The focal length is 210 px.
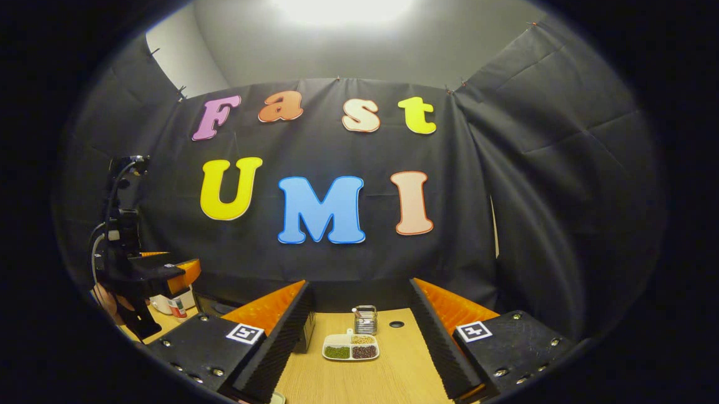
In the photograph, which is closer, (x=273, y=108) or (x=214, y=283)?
(x=214, y=283)

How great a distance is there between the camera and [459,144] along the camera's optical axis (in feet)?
2.88

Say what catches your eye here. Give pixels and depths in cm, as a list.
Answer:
- food tray (351, 347): 42.6 cm

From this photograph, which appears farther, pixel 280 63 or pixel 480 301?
pixel 280 63

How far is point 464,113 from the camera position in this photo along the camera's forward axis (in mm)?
933

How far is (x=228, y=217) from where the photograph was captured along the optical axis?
2.354 feet

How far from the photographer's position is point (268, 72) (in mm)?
1809

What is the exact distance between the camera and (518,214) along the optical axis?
0.63 metres

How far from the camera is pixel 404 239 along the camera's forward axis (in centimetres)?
76.6

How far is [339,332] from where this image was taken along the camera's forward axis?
53.2 centimetres

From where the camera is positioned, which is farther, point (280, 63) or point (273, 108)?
point (280, 63)

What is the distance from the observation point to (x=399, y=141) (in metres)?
0.89

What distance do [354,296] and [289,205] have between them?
18.91 inches

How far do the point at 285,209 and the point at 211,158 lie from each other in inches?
20.93

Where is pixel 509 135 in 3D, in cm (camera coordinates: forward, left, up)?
(66.4, -67.7, 33.6)

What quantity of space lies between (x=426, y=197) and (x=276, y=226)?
0.63 m

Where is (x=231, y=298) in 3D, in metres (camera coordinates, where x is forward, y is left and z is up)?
(0.650, 0.561, -0.485)

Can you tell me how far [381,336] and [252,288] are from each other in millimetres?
546
